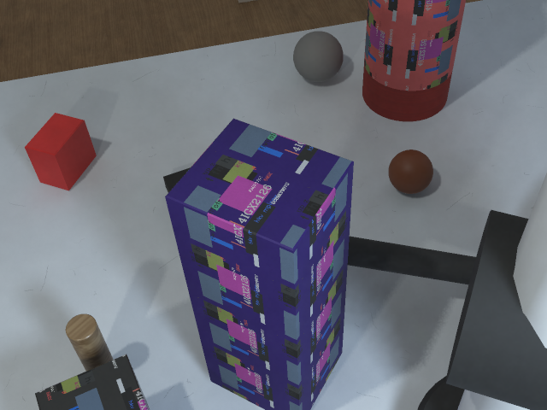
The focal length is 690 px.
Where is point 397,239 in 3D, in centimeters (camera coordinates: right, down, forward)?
(10.7, 3.0, 59.8)

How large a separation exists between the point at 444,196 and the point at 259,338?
0.277m

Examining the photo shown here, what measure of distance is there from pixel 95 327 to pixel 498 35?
55.9cm

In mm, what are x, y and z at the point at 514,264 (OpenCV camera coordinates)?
(105, 26, 301)

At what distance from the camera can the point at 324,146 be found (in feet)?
2.219

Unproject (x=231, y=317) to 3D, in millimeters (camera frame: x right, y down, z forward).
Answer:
(-26, 68, 421)

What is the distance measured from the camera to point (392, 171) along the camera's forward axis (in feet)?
2.010

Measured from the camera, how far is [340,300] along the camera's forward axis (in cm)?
46.0

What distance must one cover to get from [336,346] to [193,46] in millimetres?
1500

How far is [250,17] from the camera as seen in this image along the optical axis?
195.5 centimetres

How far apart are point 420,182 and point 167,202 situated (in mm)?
306

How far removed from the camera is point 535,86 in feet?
2.362

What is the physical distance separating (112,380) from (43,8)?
182.9 centimetres

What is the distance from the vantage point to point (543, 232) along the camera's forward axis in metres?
0.259

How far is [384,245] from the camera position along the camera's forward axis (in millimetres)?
510

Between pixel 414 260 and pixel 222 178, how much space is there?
20.0 centimetres

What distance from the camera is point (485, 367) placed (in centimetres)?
30.6

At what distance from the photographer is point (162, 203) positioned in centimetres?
63.7
